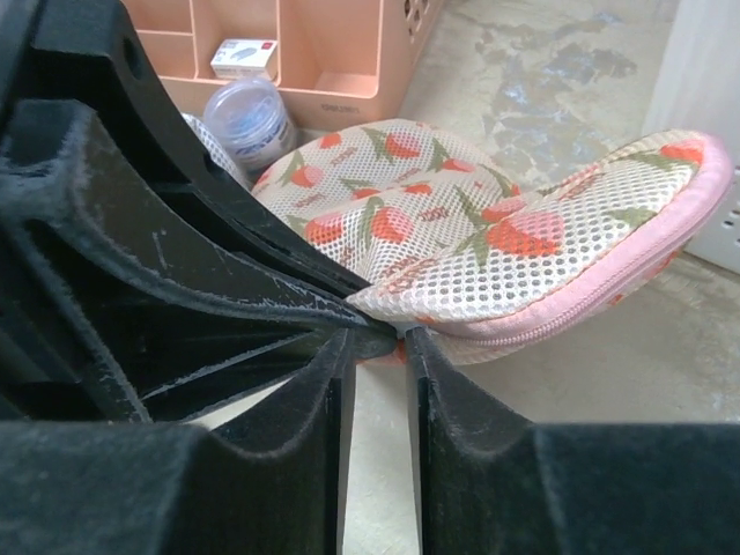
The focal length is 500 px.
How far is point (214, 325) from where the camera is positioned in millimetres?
130

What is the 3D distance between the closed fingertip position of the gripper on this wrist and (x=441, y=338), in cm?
1.8

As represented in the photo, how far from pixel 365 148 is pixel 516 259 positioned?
228 millimetres

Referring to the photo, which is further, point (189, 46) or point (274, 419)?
point (189, 46)

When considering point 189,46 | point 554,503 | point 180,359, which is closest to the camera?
point 554,503

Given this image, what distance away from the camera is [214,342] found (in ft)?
0.445

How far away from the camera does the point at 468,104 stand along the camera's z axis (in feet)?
1.268

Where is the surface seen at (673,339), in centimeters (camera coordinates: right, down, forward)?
(17.2, 3.5, 27.6)

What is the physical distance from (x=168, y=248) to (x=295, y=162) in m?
0.232

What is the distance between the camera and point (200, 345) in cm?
13.5

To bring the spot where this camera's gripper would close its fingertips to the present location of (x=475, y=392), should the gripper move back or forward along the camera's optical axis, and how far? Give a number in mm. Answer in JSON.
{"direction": "back", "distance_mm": 55}

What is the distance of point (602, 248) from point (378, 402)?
198mm

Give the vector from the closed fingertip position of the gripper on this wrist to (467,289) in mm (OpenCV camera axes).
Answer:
(24, -14, -13)

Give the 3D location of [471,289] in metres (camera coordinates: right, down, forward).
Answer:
(0.028, 0.003, 0.136)

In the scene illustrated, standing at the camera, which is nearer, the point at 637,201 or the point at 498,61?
the point at 637,201

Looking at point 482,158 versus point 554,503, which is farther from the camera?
point 482,158

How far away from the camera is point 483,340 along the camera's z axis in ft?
0.444

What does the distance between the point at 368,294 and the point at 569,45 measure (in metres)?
0.344

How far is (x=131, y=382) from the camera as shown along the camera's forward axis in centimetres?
12.0

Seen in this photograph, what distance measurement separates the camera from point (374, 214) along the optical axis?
25.3cm

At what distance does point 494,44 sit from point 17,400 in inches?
16.29

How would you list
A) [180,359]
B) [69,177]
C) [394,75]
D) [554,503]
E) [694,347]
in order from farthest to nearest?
[394,75] > [694,347] > [180,359] > [69,177] > [554,503]

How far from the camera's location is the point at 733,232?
0.250 meters

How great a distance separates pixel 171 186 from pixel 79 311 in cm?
3.4

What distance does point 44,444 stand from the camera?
1.34 inches

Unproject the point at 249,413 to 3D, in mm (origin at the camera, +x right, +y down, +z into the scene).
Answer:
(-21, 23, 85)

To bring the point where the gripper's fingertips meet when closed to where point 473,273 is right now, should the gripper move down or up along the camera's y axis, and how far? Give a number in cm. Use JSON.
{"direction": "up", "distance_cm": 1.9}
